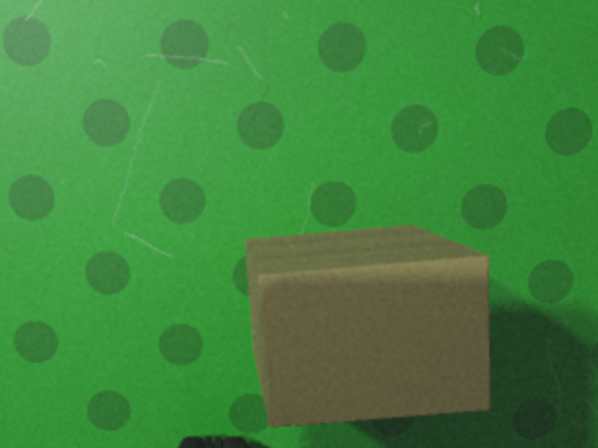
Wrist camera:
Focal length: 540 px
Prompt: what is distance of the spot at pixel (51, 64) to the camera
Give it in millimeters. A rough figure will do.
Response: 123 mm

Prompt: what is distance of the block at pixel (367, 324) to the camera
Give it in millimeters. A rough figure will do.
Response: 106 mm

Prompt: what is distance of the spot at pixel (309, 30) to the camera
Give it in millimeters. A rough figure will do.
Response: 133 mm

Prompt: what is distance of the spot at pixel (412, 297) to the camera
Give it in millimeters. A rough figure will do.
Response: 106 mm

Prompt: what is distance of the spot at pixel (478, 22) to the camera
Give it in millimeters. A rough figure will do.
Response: 139 mm

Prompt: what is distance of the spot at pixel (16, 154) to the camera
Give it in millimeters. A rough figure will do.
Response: 125 mm

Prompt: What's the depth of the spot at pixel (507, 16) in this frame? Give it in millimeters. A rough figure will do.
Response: 140 mm

